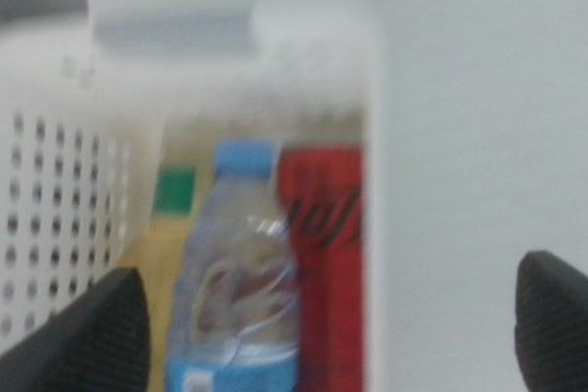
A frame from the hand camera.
Question: To make the red can seen at 328,246 bump the yellow tea bottle seen at 167,224 by a sideways shove, should the shove go rightward or leftward, as the camera sees it?
Answer: Leftward.

Question: If the yellow tea bottle seen at 167,224 were mistakenly moved to exactly where the red can seen at 328,246 is, would it shift to the left or right?
Answer: Right.

